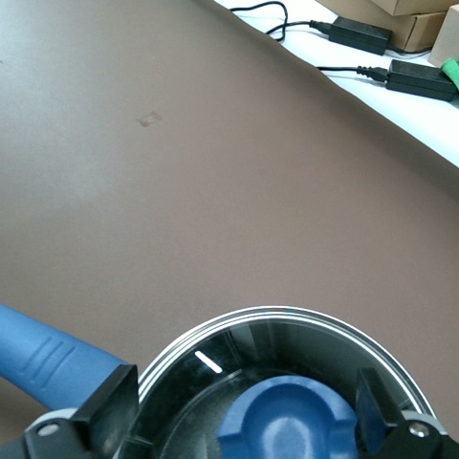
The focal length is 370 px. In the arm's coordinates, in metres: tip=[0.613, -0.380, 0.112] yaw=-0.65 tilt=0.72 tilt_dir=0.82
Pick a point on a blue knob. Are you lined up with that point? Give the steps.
Blue knob: at (284, 426)
Spot straight below the gripper: (244, 422)
Error right in the image ≈ 0.015 m
Error up in the image ≈ -0.021 m
Image right, in the arm's axes = (cos(yaw), sin(yaw)) = (cos(-0.65), sin(-0.65)) = (0.796, -0.605)
Image up, in the arm's axes = (-sin(yaw), cos(yaw)) = (0.605, 0.796)
Move = error right × image right + error up × image up = 0.015 × (0.796, -0.605) + (-0.021) × (0.605, 0.796) = (-0.001, -0.026) m
New position = tip + move = (0.613, -0.380) + (-0.001, -0.026) = (0.612, -0.406) m
Distance to move = √((-0.001)² + (-0.026)²) = 0.026 m
Lined up (within 0.02 m)? 0.026 ≥ 0.02, so no
